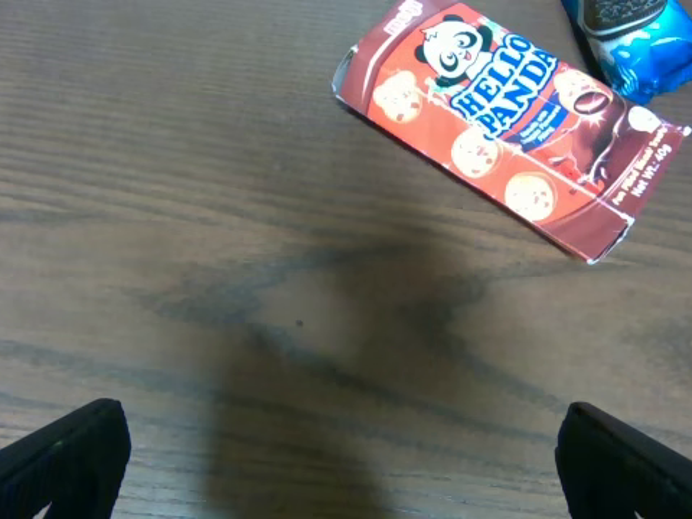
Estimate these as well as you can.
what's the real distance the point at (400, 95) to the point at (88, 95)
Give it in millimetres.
~161 millimetres
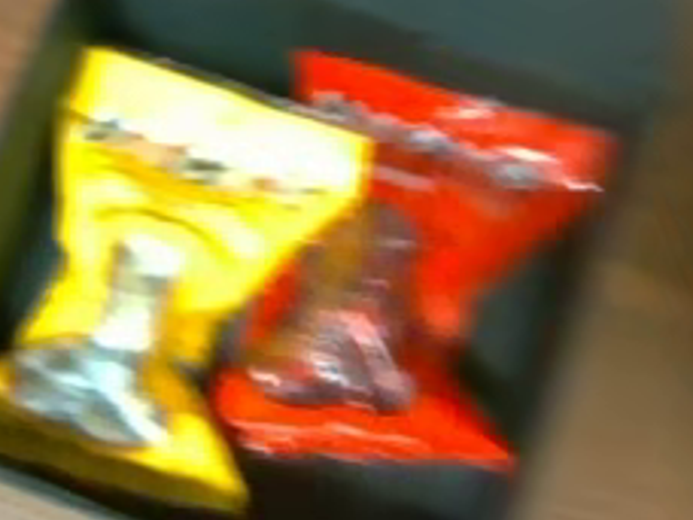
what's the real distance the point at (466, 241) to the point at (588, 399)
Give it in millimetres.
~88 millimetres
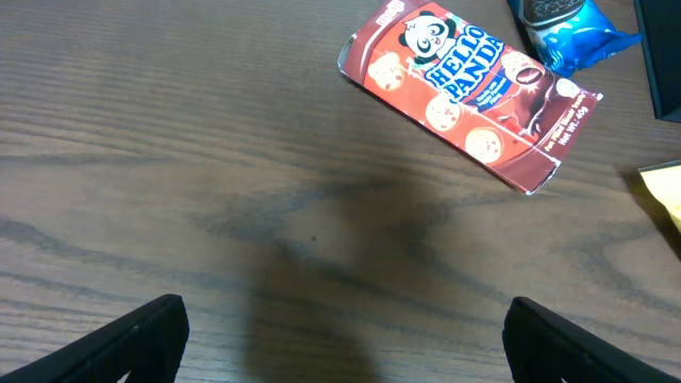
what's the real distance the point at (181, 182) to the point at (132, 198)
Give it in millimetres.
~30 millimetres
